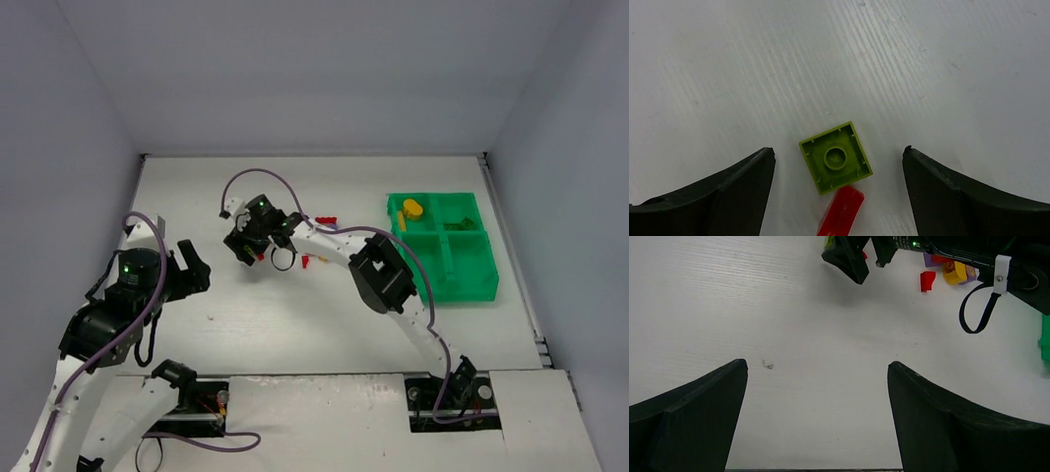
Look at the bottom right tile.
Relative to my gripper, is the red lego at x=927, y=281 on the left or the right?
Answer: right
